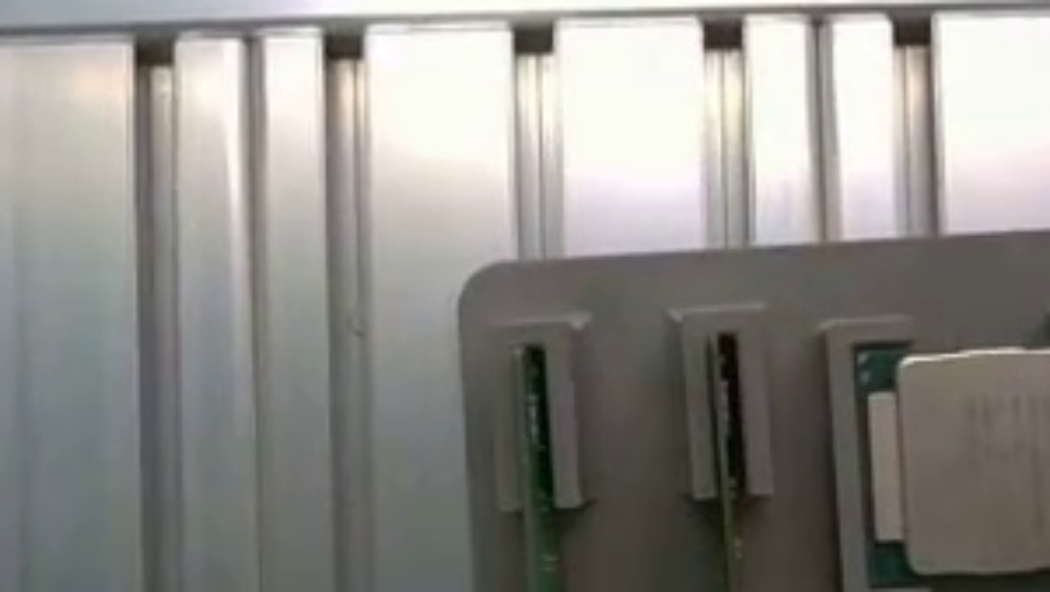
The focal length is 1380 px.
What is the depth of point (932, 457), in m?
0.27
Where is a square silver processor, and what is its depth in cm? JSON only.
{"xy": [995, 425], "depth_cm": 26.7}
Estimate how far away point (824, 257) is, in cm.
28.2
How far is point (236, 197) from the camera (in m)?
0.29
